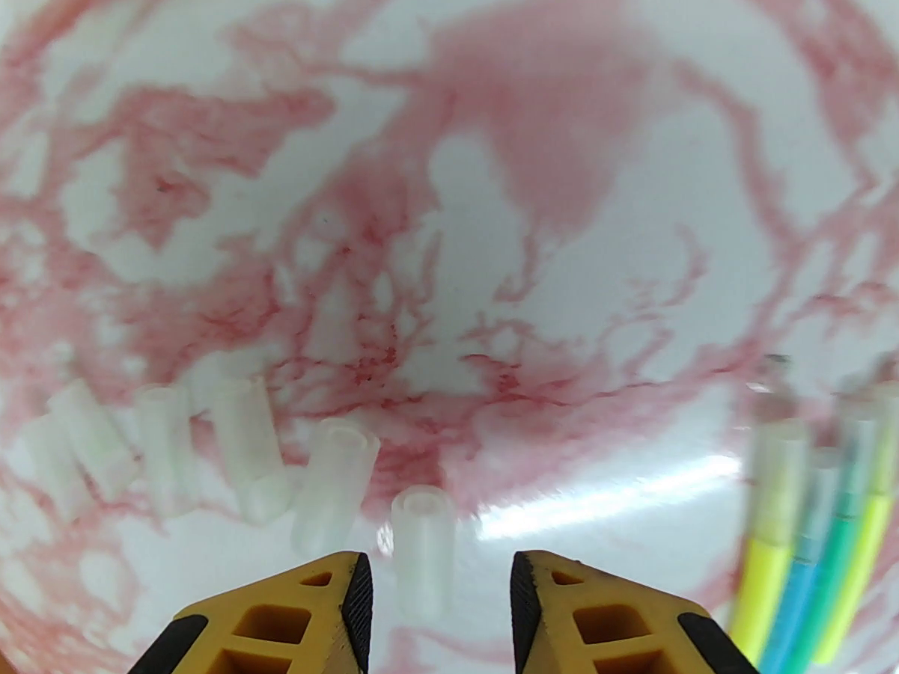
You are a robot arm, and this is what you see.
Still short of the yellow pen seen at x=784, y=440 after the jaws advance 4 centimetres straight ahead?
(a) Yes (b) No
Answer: b
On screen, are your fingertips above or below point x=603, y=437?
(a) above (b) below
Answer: b
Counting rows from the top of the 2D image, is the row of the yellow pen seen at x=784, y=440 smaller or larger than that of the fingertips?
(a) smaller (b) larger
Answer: a
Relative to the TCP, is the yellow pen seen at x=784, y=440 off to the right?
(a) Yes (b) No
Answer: a
